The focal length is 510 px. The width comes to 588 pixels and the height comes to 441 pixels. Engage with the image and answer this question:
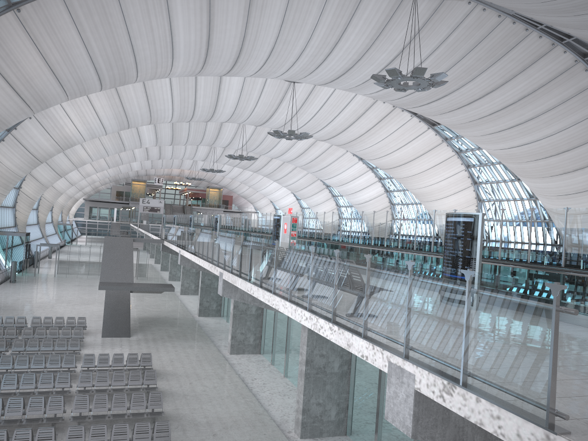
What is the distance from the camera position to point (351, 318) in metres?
6.76

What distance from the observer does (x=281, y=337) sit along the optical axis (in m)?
22.8

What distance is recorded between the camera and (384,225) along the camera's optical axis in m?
18.6

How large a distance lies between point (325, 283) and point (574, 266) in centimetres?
636

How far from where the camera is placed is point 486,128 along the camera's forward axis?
128 ft

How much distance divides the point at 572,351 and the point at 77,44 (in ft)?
85.6

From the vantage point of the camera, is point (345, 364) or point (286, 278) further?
point (345, 364)

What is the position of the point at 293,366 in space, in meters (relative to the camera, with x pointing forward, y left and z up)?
(21.13, 0.04, -6.06)

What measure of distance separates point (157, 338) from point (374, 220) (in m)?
14.2

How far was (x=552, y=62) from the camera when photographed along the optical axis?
3212 centimetres

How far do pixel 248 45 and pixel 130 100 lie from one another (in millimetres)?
17671

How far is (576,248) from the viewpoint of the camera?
10.8 meters

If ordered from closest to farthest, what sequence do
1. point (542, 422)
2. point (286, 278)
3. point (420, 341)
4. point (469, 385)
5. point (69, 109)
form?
1. point (542, 422)
2. point (469, 385)
3. point (420, 341)
4. point (286, 278)
5. point (69, 109)

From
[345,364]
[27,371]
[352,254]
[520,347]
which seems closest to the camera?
[520,347]

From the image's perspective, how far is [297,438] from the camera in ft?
51.1

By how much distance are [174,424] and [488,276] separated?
13891 millimetres

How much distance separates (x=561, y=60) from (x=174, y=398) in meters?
30.0

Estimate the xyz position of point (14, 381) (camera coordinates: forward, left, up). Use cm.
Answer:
(1668, 917, -528)

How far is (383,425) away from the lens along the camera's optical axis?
14103mm

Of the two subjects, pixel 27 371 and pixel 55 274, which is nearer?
pixel 27 371

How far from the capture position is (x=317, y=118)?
50478mm

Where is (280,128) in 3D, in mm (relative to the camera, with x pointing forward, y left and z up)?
(54564, 1446, 9875)

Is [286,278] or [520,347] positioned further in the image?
[286,278]
